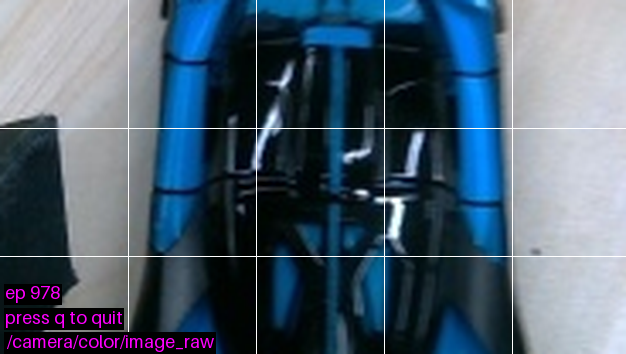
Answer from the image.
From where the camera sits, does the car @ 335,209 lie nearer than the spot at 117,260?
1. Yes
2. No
1
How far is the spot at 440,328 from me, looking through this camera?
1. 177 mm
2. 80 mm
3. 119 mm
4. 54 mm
3
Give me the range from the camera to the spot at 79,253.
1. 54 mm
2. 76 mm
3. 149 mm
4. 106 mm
3
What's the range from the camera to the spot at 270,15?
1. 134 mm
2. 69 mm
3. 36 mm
1
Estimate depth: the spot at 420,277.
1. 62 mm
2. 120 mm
2
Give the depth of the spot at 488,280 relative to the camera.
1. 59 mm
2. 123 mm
2
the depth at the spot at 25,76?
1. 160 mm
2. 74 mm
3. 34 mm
1
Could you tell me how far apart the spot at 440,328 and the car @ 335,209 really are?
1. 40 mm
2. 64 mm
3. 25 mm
3
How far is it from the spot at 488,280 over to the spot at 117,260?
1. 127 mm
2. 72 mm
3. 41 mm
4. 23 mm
2
